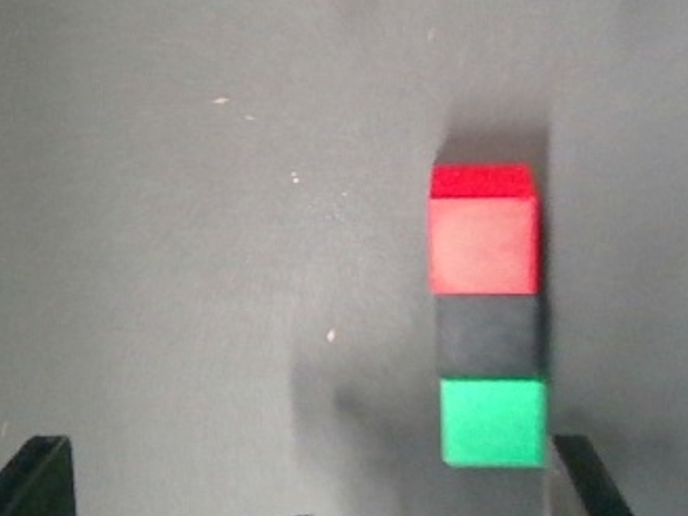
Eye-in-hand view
How wide should I open the fingers to get around the green cube? Reply in plain English. -> In reality, the green cube is 3.4cm wide.
Looking at this photo, what's the depth of the green cube? Reply in plain English. -> In camera coordinates, the green cube has a depth of 27.3cm.
